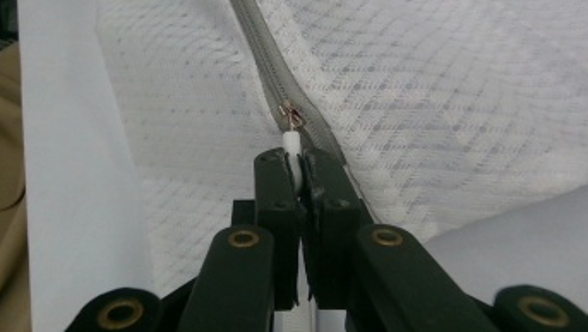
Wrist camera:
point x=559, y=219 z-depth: 0.126m.
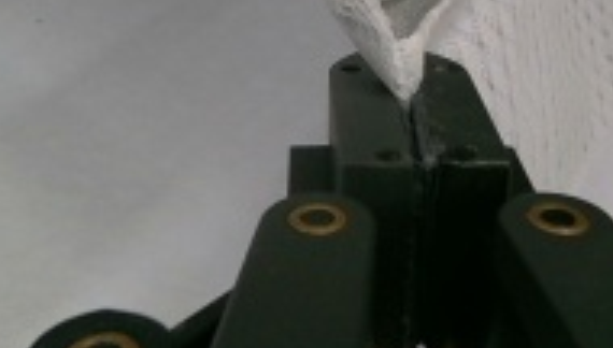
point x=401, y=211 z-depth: 0.084m.
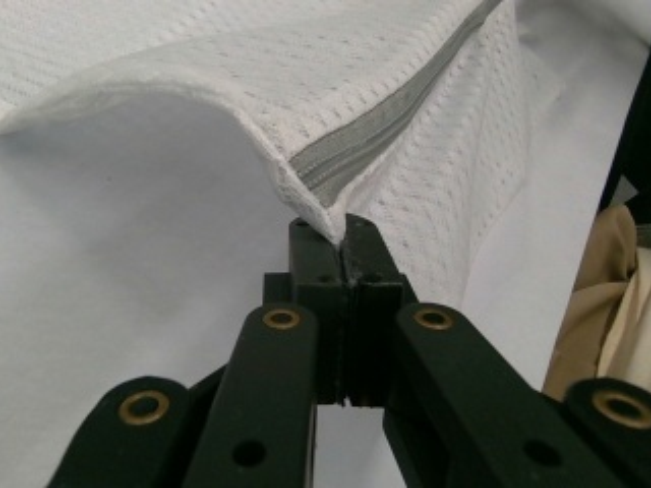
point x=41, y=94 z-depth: 0.119m.
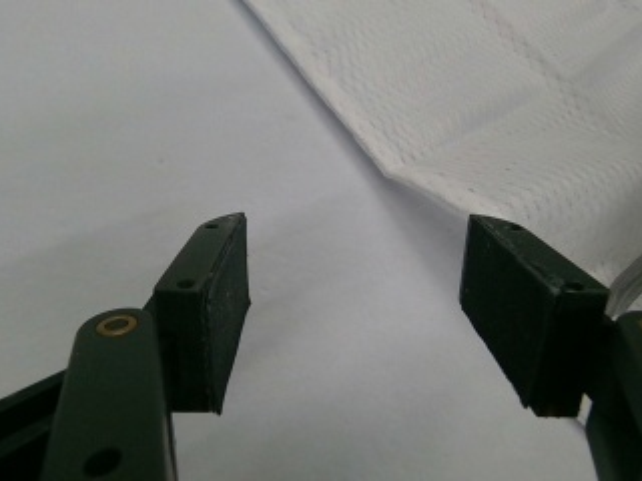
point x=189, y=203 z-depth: 0.156m.
